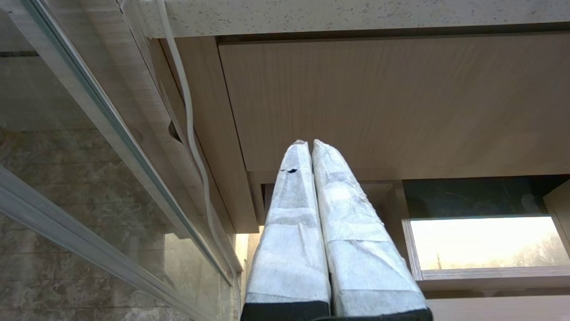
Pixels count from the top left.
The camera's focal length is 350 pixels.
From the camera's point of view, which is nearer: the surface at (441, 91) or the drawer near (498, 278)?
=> surface at (441, 91)
